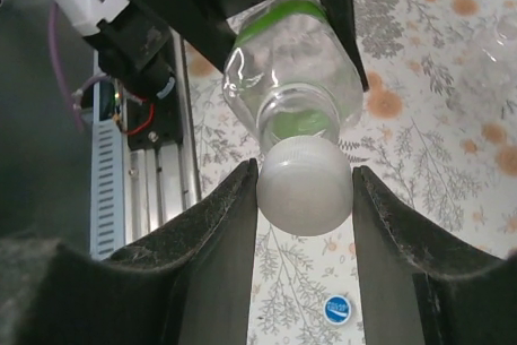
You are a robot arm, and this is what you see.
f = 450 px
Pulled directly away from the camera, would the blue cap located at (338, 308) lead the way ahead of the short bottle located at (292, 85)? yes
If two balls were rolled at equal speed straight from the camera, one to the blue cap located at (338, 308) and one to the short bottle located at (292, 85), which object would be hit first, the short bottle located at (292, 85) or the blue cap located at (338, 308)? the short bottle
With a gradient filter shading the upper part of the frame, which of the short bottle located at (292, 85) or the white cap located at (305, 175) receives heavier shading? the short bottle
